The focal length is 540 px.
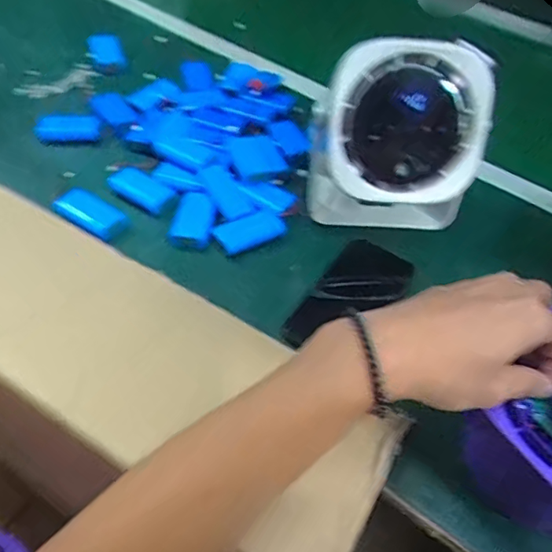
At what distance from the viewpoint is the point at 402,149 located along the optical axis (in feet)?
1.599

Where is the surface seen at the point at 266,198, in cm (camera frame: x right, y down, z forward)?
(-1.1, -8.5, 58.7)

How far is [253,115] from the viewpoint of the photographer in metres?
0.693

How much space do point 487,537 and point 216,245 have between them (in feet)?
1.122

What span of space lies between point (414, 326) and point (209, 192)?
0.338 meters

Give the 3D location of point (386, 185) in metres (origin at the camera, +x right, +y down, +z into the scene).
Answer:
(0.105, -0.086, 0.507)

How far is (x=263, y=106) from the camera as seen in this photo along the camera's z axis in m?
0.692

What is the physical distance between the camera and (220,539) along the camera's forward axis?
0.281 meters

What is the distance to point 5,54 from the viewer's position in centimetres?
83.2

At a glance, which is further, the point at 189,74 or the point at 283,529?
the point at 189,74

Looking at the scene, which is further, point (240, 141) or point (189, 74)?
point (189, 74)

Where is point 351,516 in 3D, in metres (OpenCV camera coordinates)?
(0.050, 0.159, 0.354)

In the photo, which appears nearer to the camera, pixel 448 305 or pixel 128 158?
pixel 448 305

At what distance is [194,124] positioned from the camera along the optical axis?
67.5cm

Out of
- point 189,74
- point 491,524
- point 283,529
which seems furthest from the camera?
point 189,74

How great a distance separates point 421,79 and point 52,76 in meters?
0.583

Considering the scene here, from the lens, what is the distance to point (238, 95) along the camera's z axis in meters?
0.705

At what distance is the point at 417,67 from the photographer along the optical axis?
1.534 ft

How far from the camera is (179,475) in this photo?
0.288 m

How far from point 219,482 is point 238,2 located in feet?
3.900

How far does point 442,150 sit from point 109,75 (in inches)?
19.18

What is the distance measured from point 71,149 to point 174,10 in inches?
26.11

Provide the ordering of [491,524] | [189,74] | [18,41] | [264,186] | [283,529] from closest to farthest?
[283,529], [491,524], [264,186], [189,74], [18,41]
